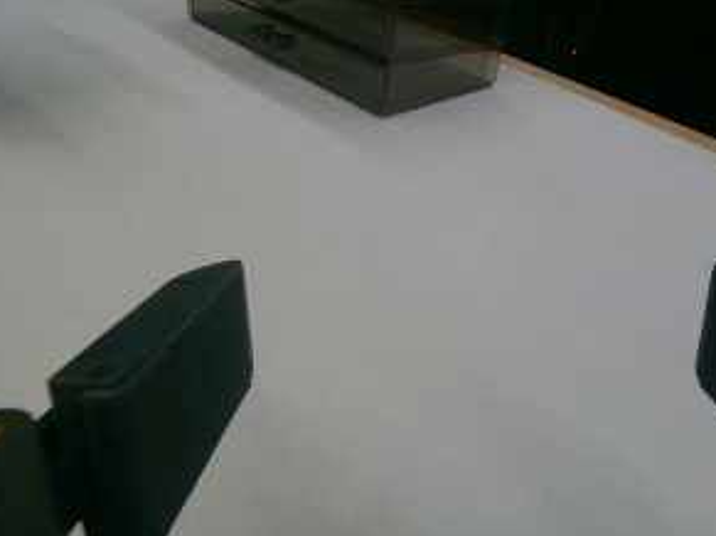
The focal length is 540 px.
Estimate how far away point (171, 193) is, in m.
0.24
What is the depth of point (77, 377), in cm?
5.9
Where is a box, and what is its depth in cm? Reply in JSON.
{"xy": [362, 18], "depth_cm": 33.1}
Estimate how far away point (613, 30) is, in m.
1.83
